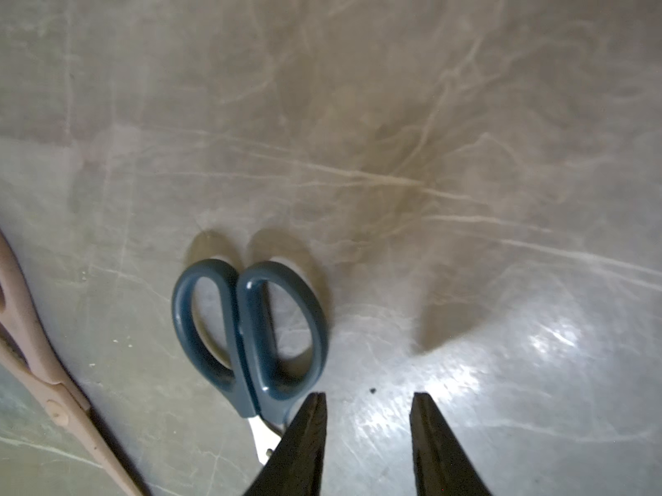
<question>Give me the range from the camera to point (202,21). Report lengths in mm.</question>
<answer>108 millimeters</answer>
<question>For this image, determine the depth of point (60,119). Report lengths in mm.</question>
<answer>138 millimeters</answer>
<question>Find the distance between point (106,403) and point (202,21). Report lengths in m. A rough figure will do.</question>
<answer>0.21 meters</answer>
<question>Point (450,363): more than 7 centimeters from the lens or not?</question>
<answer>Yes</answer>
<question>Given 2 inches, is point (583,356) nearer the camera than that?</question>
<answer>No</answer>
